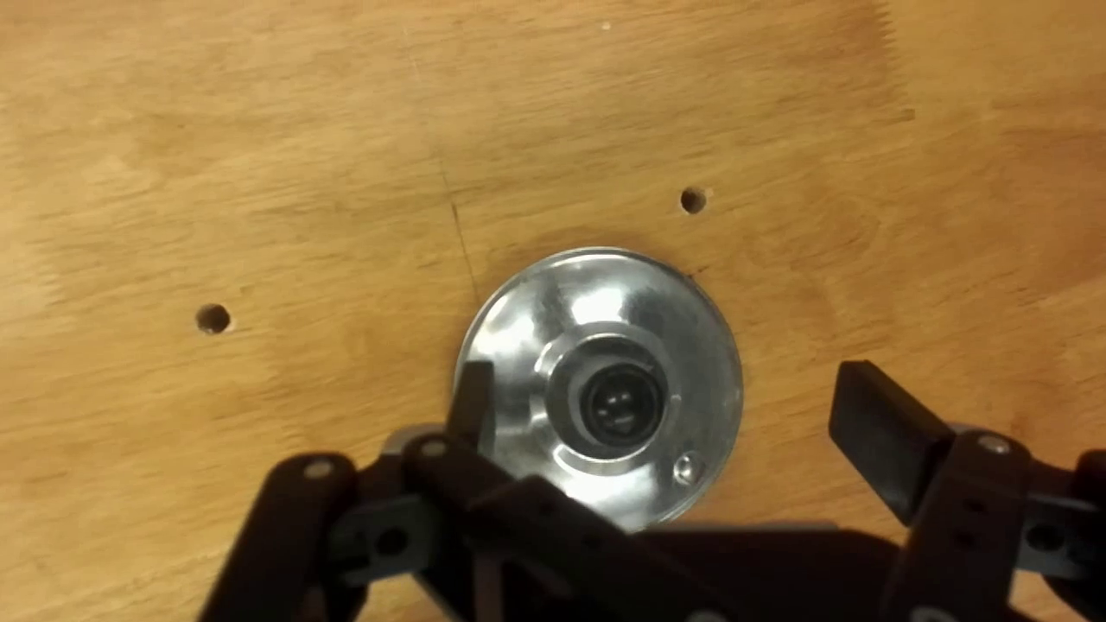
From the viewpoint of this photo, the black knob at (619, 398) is 0.21 metres away.
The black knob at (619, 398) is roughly 0.03 metres across.
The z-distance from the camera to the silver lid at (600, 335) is 0.21 metres.
